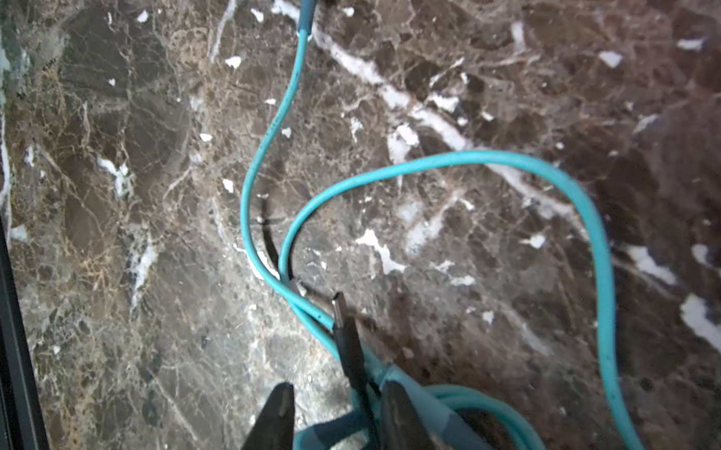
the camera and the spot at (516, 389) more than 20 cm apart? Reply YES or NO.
NO
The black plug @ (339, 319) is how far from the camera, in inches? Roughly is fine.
Roughly 4 in from the viewpoint.
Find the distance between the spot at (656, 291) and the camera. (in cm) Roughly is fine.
That's 11 cm.
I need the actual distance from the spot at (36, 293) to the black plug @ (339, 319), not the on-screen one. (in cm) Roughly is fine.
Somewhere around 17 cm.
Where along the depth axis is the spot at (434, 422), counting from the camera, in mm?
Maybe 98 mm.
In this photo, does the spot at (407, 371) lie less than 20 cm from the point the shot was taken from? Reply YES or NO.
YES
